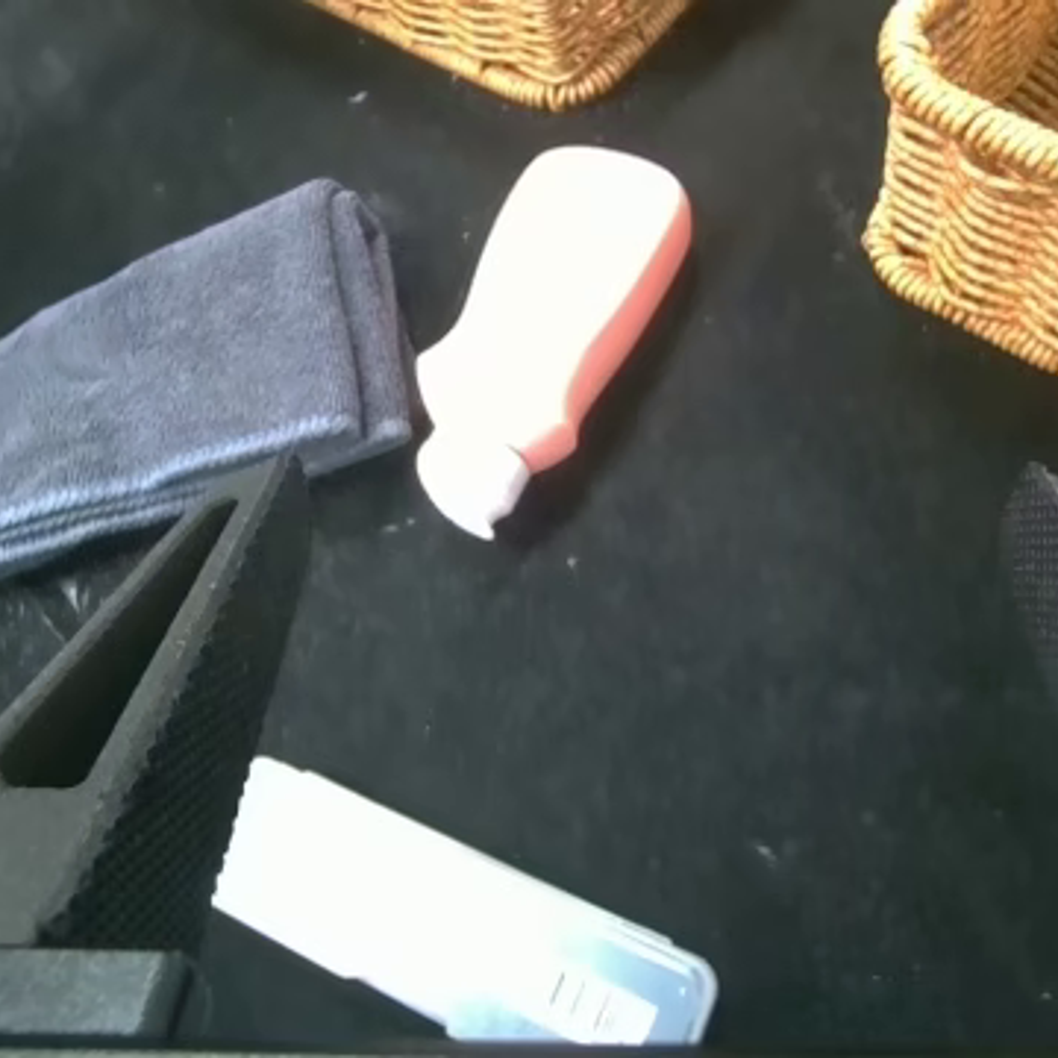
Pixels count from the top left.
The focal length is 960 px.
the pink squeeze tube camera depth ... 10.4 inches.
the pink squeeze tube_width ... 1.8 inches.
longest side of the pink squeeze tube ... 4.5 inches.
